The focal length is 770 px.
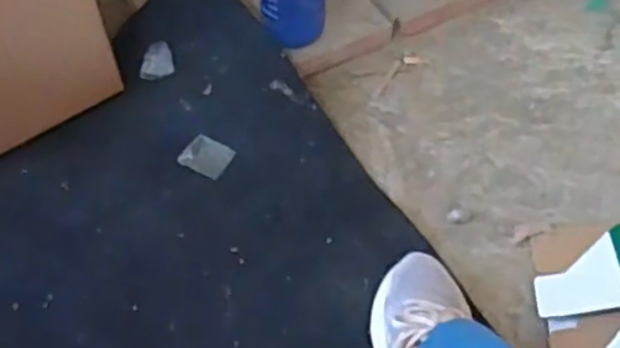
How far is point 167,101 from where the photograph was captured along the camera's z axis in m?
0.965

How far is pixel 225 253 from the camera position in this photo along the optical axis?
858mm

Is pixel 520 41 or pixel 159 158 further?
pixel 520 41

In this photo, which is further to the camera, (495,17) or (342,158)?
(495,17)

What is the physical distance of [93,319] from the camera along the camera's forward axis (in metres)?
0.820

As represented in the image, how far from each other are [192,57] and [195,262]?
0.279 metres

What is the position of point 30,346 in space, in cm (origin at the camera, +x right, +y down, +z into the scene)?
(-29.0, 17.8, 80.2)

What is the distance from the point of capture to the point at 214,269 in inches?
33.30

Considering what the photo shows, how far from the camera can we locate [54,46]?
90.9cm

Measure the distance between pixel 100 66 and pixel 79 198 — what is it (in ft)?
0.566

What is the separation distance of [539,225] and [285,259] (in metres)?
0.287

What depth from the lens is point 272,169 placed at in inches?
36.14

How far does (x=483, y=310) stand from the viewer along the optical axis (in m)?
0.813

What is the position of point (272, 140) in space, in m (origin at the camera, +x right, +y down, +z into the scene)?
(-0.046, -0.042, 0.933)

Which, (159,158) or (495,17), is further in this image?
(495,17)

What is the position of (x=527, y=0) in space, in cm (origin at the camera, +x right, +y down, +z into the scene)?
(30.9, -24.7, 108.8)

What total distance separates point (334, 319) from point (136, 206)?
26.7 cm

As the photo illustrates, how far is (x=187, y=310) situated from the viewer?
819mm

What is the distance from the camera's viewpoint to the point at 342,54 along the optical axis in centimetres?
101.2

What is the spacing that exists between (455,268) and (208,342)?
0.908 ft

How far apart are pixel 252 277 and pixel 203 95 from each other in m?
0.249
